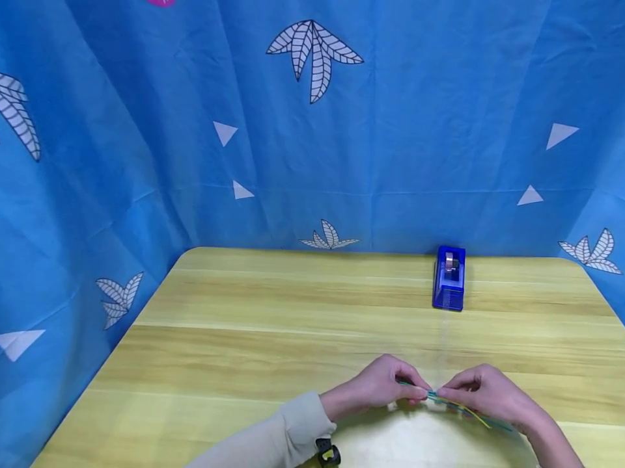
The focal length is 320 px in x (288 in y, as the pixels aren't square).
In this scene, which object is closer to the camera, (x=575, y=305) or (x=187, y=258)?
(x=575, y=305)

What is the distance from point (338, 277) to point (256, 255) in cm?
22.7

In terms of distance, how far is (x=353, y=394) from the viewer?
44.4 centimetres

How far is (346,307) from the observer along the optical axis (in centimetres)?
67.8

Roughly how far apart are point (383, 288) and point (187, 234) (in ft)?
1.717

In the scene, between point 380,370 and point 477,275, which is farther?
point 477,275

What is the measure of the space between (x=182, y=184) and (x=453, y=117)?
1.935 feet

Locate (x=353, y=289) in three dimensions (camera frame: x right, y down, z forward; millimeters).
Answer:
(94, 141, 712)

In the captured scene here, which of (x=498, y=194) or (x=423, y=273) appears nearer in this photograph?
(x=498, y=194)

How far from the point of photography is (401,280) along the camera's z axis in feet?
2.369

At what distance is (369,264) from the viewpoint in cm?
77.1

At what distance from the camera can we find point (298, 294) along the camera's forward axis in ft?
2.362

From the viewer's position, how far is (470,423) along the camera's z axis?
0.470m

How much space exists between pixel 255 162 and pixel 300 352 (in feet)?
1.408

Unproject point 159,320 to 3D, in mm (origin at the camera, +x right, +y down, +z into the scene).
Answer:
(-318, 202, 701)

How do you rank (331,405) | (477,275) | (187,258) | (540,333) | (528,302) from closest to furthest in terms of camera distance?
(331,405) → (540,333) → (528,302) → (477,275) → (187,258)

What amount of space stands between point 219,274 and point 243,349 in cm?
23.3

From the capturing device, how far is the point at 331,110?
21.56 inches

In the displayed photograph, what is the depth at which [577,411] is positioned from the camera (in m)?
0.466

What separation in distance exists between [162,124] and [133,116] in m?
0.055

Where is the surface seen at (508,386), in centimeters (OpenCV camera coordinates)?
(27.5, 23.8, 41.7)

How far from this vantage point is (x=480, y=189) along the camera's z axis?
2.010 ft

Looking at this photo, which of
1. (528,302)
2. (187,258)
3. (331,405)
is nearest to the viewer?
(331,405)
